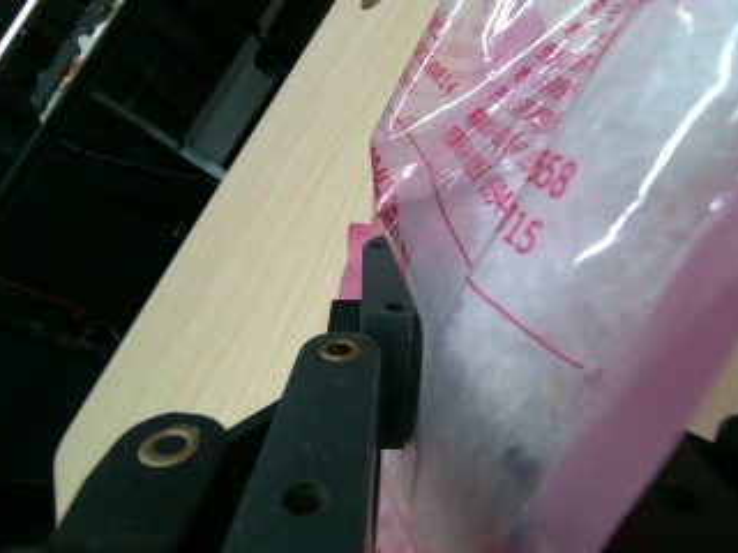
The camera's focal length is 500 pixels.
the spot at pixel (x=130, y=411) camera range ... 42.0 cm.
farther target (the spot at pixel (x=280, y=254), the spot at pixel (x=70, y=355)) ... The spot at pixel (x=70, y=355).
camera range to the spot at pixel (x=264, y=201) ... 41.8 cm.
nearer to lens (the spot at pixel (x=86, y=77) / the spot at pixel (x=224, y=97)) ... The spot at pixel (x=86, y=77).
